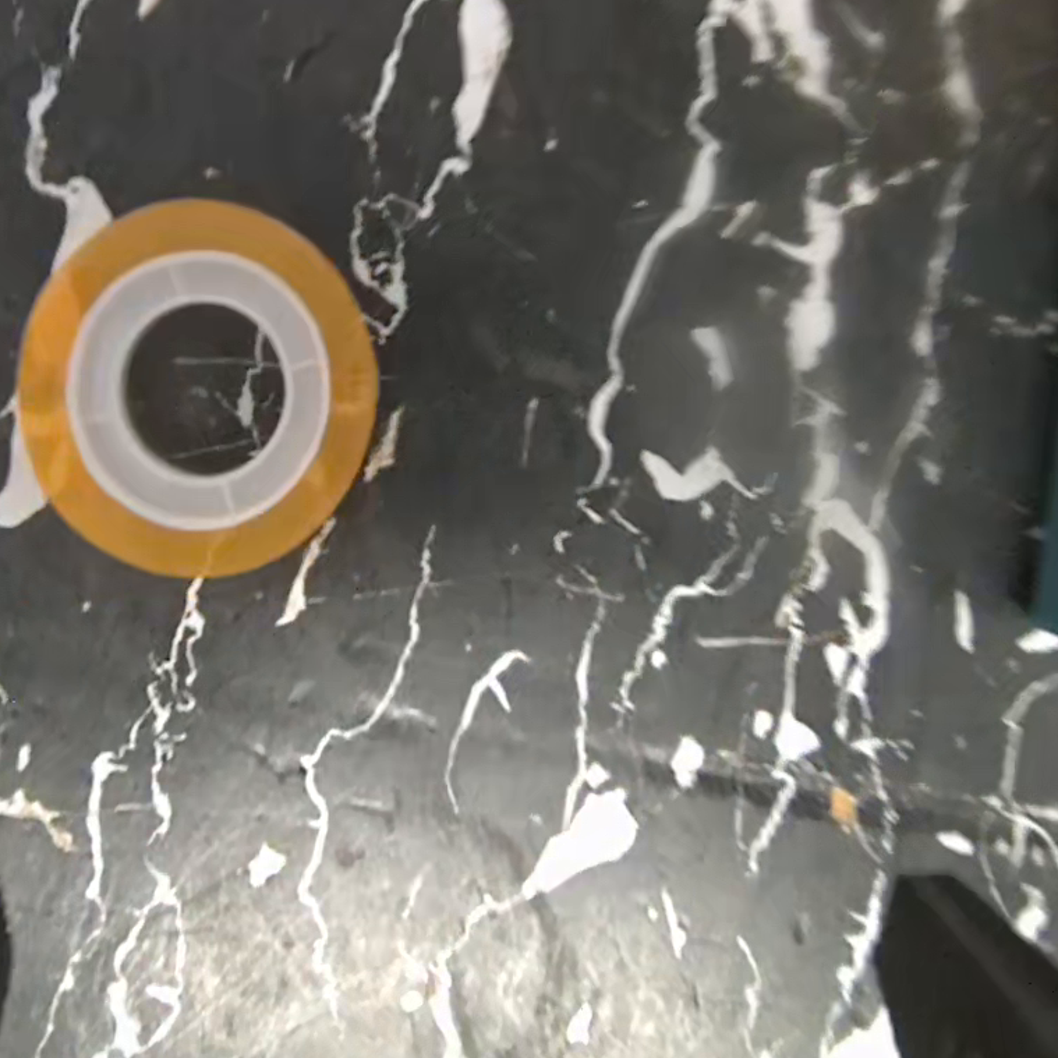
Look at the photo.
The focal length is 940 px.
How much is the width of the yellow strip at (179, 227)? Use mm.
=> 56 mm
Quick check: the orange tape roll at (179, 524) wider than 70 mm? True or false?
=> False
